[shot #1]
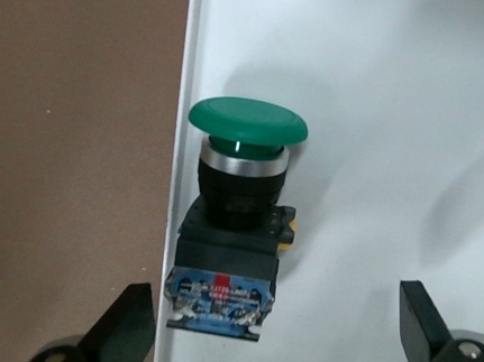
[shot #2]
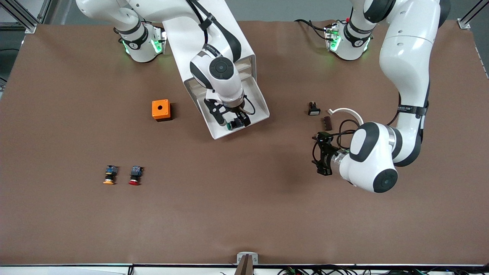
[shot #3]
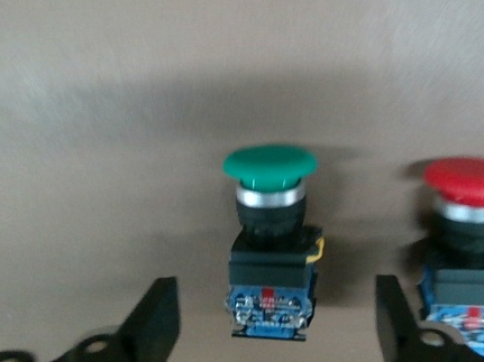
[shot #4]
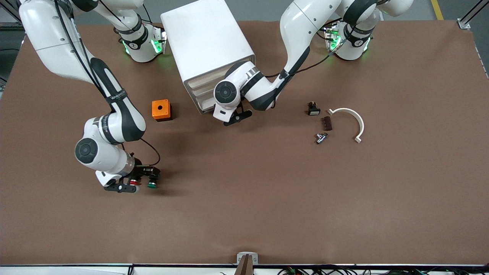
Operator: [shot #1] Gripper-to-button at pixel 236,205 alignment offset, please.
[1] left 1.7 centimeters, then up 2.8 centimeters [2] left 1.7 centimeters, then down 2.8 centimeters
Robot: 1
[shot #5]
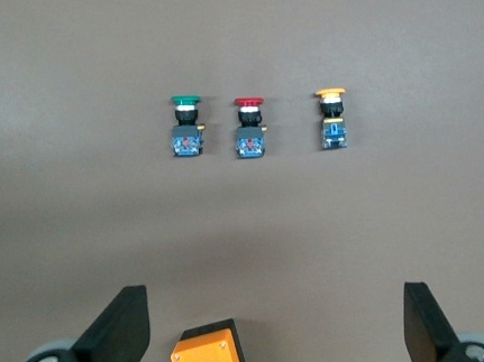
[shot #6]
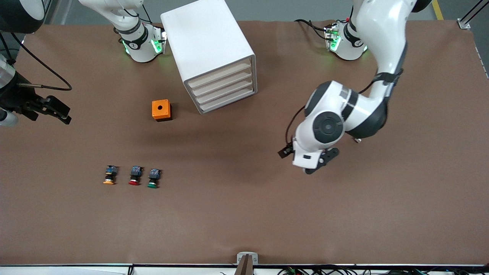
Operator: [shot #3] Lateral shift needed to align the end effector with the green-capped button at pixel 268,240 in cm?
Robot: left 0.4 centimeters
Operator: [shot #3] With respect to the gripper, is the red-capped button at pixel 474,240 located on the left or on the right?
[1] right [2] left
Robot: 1
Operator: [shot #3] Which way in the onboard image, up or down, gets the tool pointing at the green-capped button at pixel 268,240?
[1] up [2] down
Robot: 1
